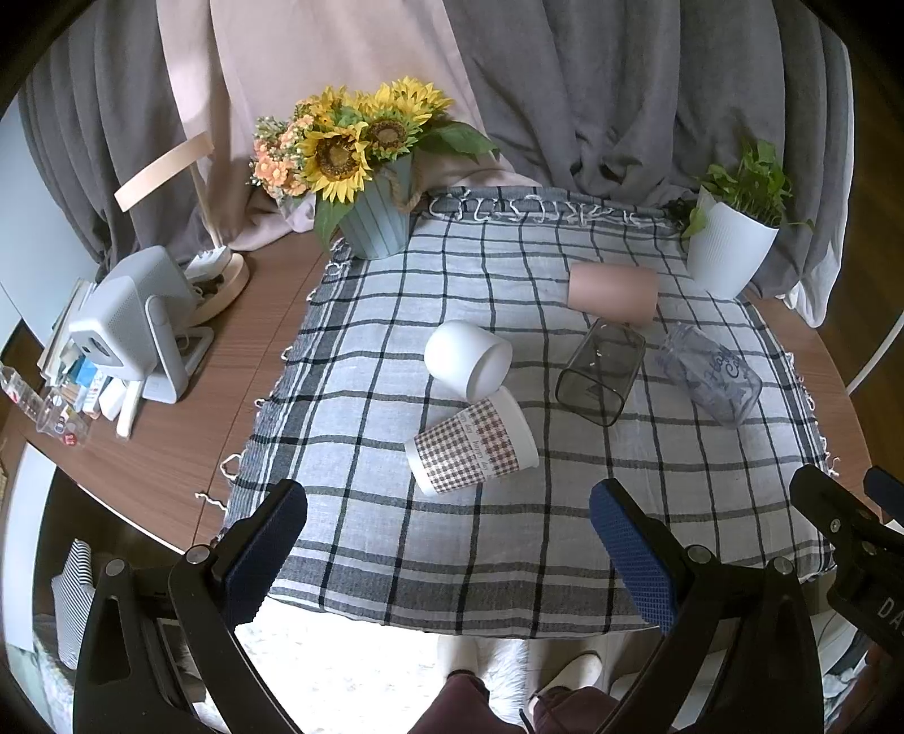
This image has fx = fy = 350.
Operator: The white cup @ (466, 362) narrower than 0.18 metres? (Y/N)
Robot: Y
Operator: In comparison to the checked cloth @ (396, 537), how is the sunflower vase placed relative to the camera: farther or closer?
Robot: farther
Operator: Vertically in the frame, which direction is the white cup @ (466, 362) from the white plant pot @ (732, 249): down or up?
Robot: down
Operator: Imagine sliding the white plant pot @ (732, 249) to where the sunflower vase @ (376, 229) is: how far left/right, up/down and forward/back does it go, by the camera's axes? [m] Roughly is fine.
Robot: left: 0.51 metres / up: 0.03 metres / forward: 0.12 metres
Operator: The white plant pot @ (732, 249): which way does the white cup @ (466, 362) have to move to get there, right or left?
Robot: right
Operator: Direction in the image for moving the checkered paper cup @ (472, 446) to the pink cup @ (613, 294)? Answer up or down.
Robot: up
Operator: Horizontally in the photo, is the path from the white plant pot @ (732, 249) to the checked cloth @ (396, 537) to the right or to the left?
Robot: left
